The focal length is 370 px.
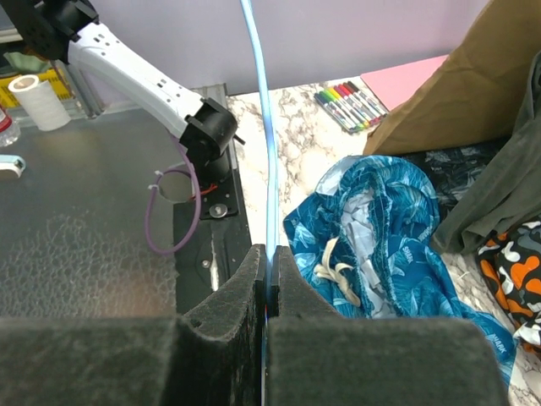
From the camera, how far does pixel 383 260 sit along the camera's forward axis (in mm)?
472

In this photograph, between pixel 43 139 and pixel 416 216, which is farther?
pixel 43 139

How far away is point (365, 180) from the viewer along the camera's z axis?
58.1cm

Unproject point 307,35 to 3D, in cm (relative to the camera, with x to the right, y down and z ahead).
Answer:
(8.2, -37.1, 81.1)

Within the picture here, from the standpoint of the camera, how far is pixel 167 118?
1.877 ft

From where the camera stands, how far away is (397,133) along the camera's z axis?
0.573 m

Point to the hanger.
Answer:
(265, 127)

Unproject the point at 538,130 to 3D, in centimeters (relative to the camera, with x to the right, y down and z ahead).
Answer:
(28.3, -7.6, 37.1)

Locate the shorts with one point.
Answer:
[388,229]

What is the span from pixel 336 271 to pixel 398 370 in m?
0.469

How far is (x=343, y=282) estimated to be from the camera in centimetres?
48.5

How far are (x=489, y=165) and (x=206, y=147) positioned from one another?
15.59 inches

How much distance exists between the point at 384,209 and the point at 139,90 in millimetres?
402

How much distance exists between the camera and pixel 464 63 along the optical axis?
0.450 metres

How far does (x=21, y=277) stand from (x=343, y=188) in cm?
53.5

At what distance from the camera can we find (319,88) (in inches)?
33.22

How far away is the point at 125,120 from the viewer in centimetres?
81.8

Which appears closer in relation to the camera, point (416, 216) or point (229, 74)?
point (416, 216)

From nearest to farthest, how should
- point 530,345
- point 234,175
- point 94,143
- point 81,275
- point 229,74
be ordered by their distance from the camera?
point 530,345, point 81,275, point 234,175, point 94,143, point 229,74
